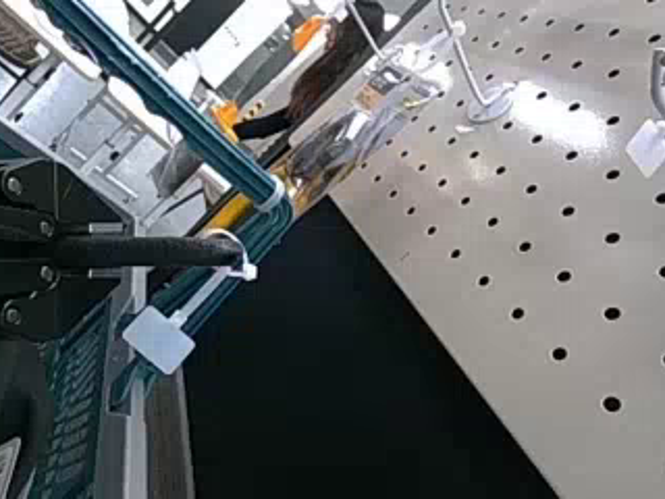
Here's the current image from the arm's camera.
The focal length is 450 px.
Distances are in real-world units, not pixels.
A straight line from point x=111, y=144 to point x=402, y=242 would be 134.2 cm long.
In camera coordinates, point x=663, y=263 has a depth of 21.3 cm.
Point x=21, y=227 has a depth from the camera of 11.0 cm.
